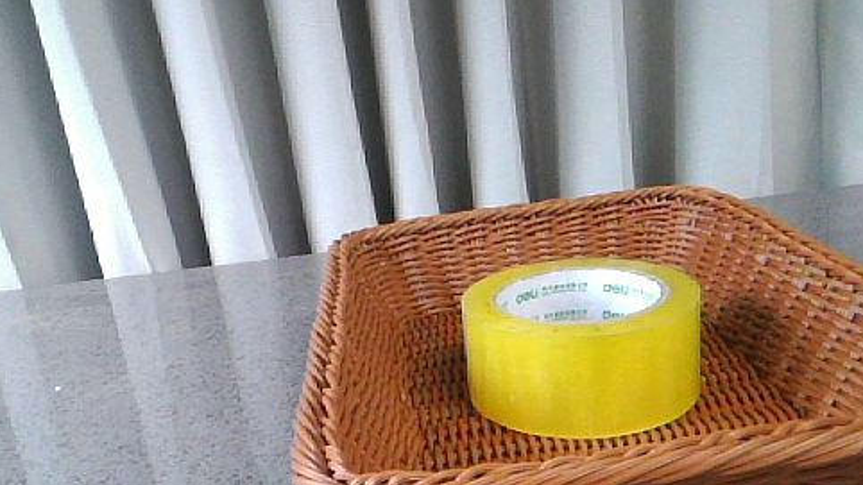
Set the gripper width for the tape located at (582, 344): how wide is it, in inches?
4.0
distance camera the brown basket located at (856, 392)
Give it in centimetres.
35.2
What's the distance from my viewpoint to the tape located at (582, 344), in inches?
14.0
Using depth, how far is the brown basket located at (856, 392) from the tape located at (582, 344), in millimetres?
110
